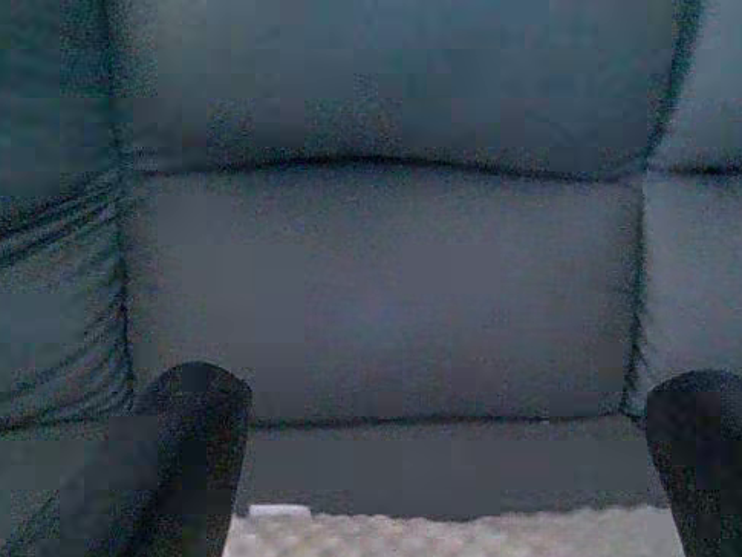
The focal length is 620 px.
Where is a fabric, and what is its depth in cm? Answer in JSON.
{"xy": [366, 291], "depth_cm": 57.4}
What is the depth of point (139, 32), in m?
0.48
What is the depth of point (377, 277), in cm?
57.5
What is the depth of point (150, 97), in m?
0.51
